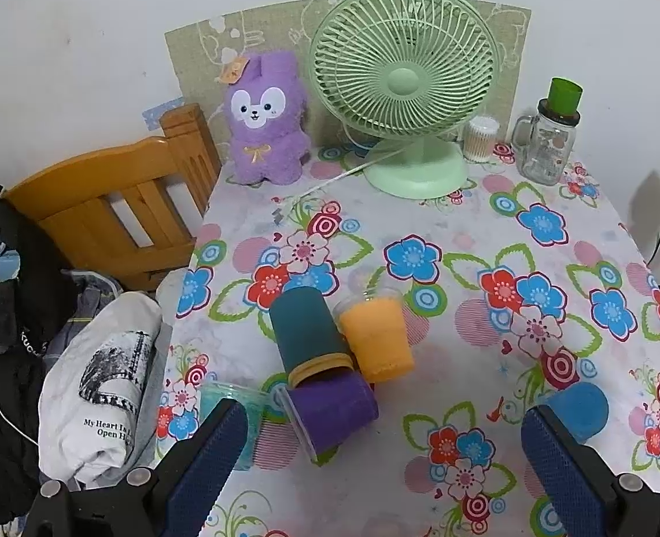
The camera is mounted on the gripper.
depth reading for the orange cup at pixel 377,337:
0.333m
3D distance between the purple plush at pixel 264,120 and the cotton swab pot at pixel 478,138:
0.354m
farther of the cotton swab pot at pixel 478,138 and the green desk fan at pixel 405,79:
The cotton swab pot
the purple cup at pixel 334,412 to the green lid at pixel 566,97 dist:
0.537m
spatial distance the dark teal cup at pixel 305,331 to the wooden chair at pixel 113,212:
0.657m
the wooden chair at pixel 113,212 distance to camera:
0.730m
